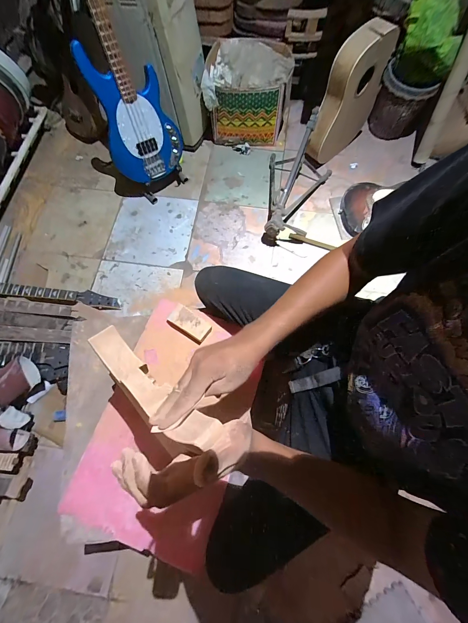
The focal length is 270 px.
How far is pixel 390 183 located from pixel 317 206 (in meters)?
0.442

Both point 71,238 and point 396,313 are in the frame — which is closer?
point 396,313

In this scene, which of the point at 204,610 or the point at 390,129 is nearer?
the point at 204,610

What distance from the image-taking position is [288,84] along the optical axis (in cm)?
119.2

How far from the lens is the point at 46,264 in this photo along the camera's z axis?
122.2 cm

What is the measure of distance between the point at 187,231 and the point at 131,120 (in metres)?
0.478

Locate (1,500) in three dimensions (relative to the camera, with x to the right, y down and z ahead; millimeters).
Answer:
(-799, 652, 916)

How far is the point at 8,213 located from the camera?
4.455ft

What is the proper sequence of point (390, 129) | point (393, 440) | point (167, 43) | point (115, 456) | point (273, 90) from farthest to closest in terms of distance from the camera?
1. point (390, 129)
2. point (273, 90)
3. point (167, 43)
4. point (115, 456)
5. point (393, 440)

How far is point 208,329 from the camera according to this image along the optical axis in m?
0.692

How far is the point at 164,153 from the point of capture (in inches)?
48.26

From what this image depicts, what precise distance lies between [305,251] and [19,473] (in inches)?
56.21

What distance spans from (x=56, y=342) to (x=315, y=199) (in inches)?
52.28

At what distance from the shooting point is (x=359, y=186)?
1.319 m

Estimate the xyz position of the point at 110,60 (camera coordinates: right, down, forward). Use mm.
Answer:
(-438, -888, 941)

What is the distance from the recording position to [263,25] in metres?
1.236

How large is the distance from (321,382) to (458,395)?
25.3cm

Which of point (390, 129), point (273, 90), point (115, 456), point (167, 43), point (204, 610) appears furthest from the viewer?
point (390, 129)

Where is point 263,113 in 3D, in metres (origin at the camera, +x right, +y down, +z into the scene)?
(0.142, -0.951, 1.275)

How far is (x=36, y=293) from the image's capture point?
43.42 inches

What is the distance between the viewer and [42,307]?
1079 millimetres

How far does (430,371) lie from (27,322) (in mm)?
1285
